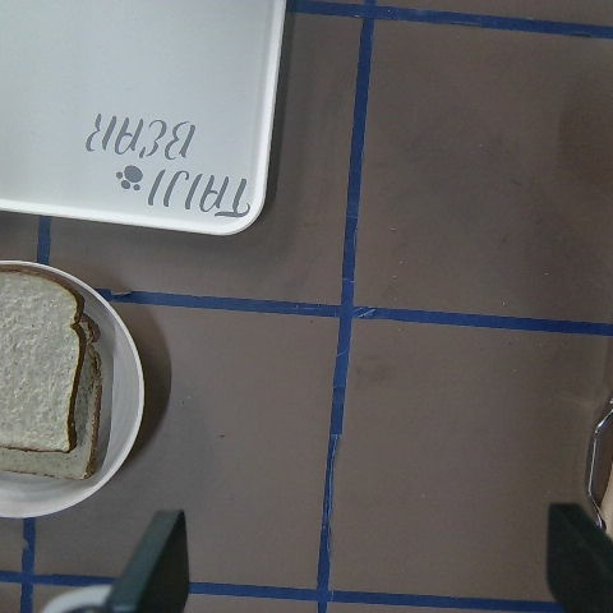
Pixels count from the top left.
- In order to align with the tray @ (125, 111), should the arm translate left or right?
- Left.
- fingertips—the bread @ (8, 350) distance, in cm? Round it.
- 36 cm.
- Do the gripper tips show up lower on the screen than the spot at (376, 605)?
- No.
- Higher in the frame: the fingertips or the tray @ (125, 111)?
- The tray @ (125, 111).
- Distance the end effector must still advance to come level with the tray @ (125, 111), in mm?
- 325 mm.
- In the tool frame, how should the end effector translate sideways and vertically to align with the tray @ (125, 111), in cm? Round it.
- 16 cm to the left, 18 cm up.
